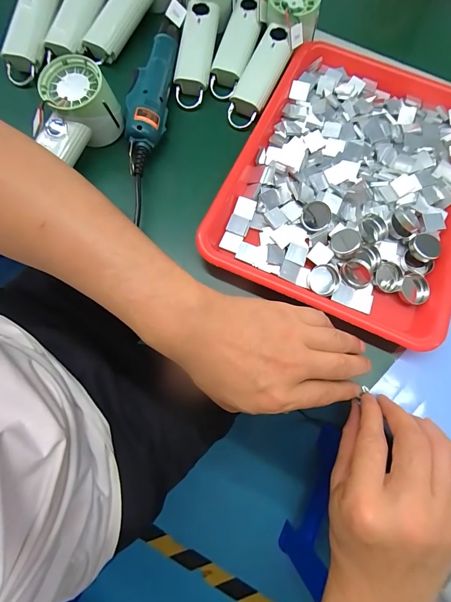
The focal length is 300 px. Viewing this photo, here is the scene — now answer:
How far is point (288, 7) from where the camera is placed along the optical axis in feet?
1.085

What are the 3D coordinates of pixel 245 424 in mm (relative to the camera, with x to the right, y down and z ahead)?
(75, 421, 1056)

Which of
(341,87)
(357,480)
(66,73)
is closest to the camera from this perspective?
(357,480)

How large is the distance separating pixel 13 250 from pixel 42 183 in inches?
2.28

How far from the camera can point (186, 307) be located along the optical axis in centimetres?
22.3

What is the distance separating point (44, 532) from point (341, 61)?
604mm

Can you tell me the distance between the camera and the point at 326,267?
0.284m

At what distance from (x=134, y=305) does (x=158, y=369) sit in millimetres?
248

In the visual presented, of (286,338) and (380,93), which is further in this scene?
(380,93)

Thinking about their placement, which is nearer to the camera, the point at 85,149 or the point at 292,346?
the point at 292,346

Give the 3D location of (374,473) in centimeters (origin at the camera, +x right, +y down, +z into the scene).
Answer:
(10.5, 11.9, 20.9)

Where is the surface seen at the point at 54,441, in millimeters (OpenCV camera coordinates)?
(-163, 134, 309)

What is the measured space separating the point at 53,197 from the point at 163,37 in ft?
0.907

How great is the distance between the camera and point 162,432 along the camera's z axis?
422 millimetres

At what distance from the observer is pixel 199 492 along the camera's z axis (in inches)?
39.26

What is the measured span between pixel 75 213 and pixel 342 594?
32.7 centimetres

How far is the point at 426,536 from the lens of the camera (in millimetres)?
185

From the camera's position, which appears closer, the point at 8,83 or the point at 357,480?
the point at 357,480

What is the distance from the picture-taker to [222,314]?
0.757ft

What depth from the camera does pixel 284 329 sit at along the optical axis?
0.743ft

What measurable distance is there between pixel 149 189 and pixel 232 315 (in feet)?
0.616

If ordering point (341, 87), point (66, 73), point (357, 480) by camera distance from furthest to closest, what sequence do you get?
point (341, 87) > point (66, 73) > point (357, 480)

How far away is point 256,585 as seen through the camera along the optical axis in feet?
2.890
